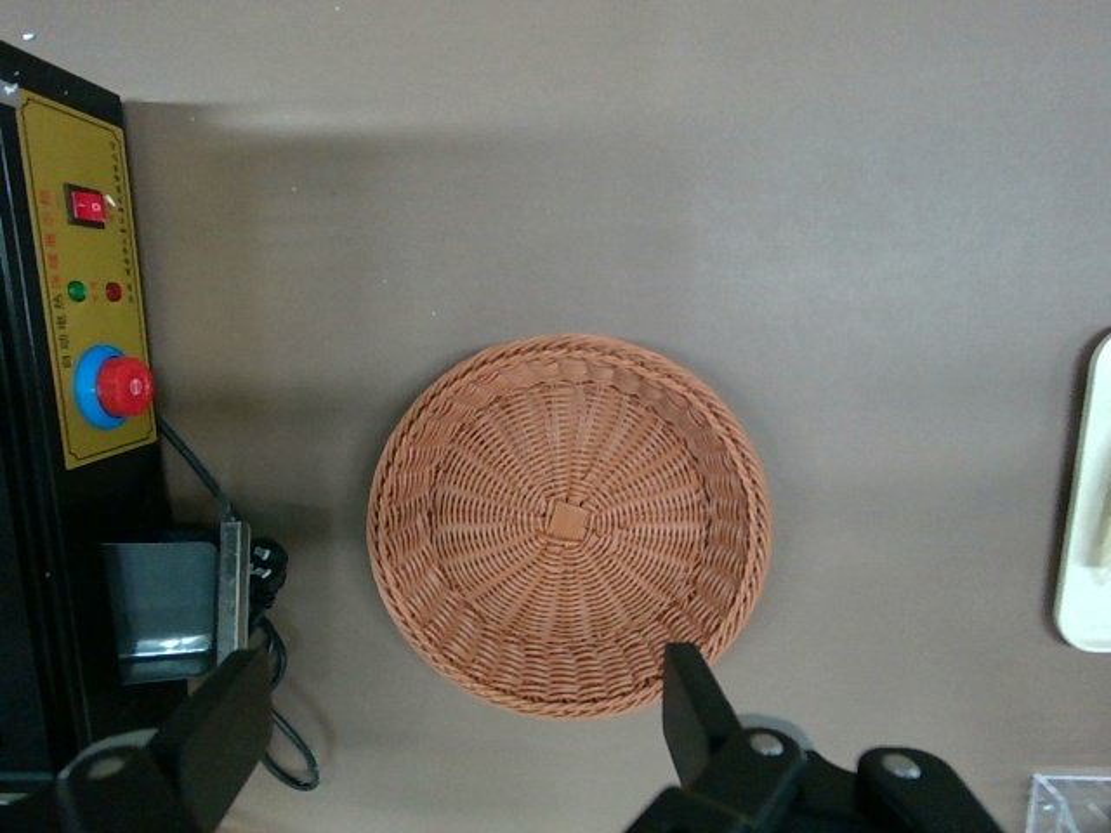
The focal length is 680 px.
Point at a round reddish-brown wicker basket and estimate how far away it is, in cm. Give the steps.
Pixel: (568, 521)
Edge pixels: (368, 526), (769, 526)
Size in the image = 769 − 368 = 401 px
True size ≈ 28.9 cm
Depth = focal length × true size / size in the image = 680 × 28.9 / 401 = 49.0 cm
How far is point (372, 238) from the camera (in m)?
0.506
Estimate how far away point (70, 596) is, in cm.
43.7
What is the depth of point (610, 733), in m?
0.575
